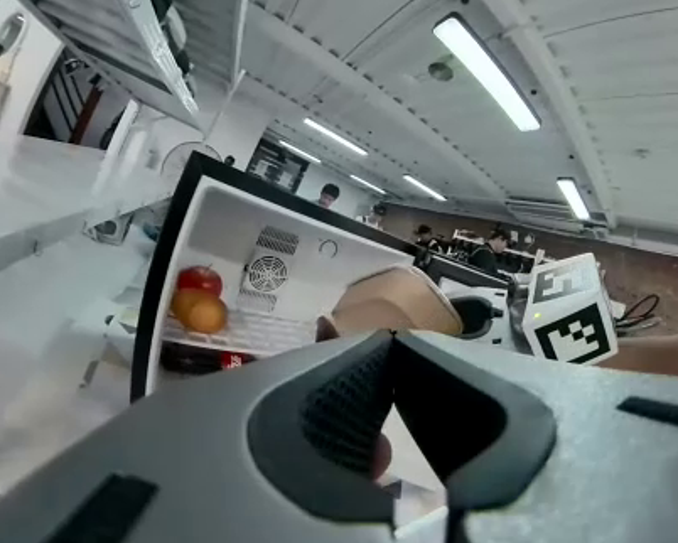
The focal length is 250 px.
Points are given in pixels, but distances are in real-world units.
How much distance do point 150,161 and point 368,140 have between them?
364.6 cm

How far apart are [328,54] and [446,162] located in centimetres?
244.4

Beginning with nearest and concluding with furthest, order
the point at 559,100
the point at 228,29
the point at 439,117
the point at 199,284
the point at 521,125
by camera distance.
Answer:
the point at 199,284, the point at 228,29, the point at 559,100, the point at 521,125, the point at 439,117

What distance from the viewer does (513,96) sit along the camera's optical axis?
4.002 feet

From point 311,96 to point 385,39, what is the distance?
6.631ft

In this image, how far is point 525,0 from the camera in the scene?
2.235ft

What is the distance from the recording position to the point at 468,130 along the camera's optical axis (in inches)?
100.26

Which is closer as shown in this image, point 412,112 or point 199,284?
point 199,284

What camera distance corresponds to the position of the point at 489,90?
1.28m

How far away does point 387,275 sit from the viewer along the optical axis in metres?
0.27

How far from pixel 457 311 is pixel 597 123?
2.62m

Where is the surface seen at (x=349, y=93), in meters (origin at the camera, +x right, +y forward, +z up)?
(0.070, 2.789, 2.290)

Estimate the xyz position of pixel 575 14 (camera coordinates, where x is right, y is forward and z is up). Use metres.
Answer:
(1.314, 0.560, 1.396)

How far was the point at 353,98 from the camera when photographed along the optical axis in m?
2.88

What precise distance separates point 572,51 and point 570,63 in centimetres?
12.0

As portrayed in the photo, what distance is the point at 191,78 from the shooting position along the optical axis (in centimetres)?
119.8

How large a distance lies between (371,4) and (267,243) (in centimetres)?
211.0

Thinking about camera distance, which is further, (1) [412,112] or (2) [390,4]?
(1) [412,112]

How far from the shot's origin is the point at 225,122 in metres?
4.14

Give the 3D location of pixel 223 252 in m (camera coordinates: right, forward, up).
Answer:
(-0.236, 0.516, 0.033)

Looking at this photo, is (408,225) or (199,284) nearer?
(199,284)

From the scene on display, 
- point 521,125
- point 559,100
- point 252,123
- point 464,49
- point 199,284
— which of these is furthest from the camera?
point 252,123

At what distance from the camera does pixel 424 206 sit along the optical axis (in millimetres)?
4773
